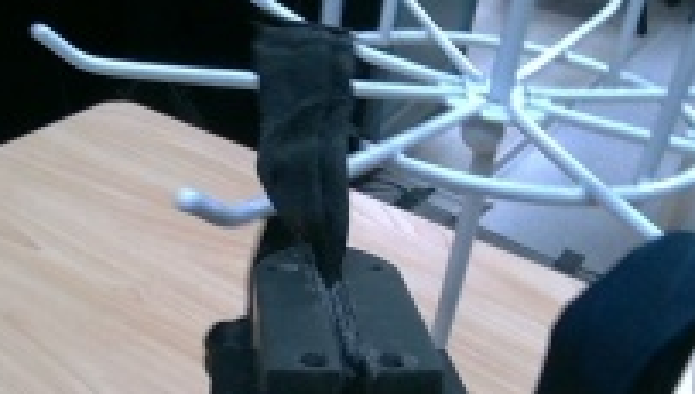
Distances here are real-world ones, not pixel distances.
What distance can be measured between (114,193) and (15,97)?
777 millimetres

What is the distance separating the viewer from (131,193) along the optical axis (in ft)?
1.660

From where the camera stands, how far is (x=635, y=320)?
11.9cm

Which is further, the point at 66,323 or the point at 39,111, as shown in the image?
the point at 39,111

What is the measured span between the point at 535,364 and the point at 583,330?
0.295 metres

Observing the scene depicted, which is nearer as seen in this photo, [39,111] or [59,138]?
[59,138]

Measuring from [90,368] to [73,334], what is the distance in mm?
29

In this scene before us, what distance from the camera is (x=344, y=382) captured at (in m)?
0.082

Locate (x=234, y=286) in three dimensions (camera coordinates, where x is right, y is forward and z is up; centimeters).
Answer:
(-6.7, 43.3, -5.3)

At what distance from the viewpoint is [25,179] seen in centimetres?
50.5

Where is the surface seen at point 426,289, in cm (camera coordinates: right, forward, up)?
(4.6, 45.1, -5.6)

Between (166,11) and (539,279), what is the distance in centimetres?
108.4

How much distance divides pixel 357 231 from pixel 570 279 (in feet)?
0.445

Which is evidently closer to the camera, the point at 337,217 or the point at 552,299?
the point at 337,217

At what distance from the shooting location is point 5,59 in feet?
3.700

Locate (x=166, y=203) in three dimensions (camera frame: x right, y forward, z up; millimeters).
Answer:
(-124, 499, -5)

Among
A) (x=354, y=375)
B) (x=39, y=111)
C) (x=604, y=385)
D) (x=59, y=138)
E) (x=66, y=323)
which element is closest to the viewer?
(x=354, y=375)

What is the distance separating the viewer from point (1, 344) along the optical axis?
1.204 ft

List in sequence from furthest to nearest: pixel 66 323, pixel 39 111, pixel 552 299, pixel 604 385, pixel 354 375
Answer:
pixel 39 111 → pixel 552 299 → pixel 66 323 → pixel 604 385 → pixel 354 375

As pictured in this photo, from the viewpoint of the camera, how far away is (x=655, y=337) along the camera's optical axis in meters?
0.116

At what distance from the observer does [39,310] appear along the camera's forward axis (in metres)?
0.393

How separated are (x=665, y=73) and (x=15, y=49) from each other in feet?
7.056

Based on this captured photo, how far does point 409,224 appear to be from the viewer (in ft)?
1.676
